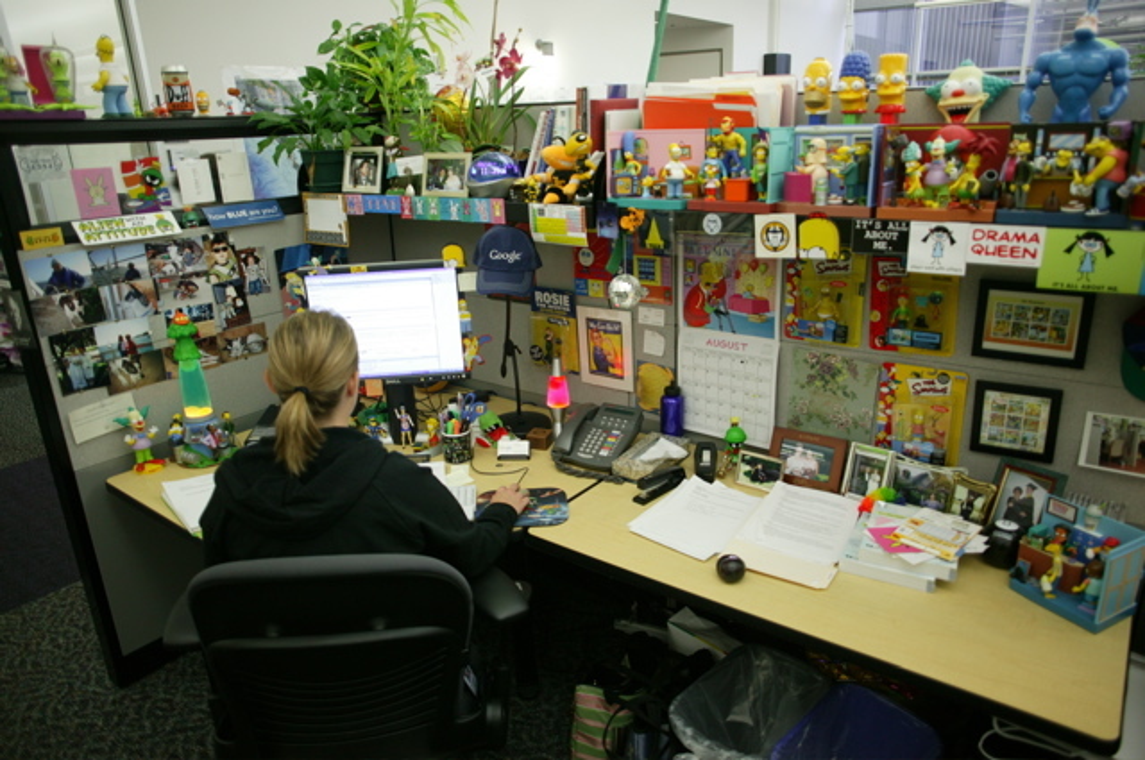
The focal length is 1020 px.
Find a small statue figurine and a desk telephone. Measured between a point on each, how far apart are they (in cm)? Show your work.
Small statue figurine: pixel (111, 81), depth ≈ 265.5 cm
Desk telephone: pixel (596, 435), depth ≈ 274.7 cm
Offset in the image plane ≈ 156.1 cm
Depth offset = 274.7 - 265.5 = 9.2 cm
Distance = √(offset in the image plane² + depth offset²) = √(156.1² + 9.2²) = 156.4 cm
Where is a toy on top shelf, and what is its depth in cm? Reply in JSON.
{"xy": [966, 93], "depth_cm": 206.2}
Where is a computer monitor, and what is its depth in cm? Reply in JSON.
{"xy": [396, 322], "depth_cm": 283.8}
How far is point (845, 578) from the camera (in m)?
2.174
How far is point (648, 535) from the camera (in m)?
2.352
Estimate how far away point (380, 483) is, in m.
1.991
